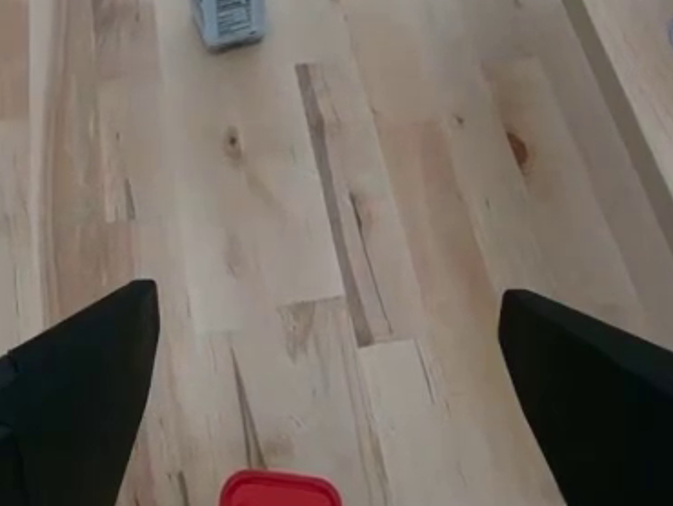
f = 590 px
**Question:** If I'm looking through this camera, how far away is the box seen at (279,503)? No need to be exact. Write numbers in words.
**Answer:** twenty-three centimetres

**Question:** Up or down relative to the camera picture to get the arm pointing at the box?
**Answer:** down

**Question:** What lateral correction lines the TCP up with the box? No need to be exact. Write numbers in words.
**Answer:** one centimetre left

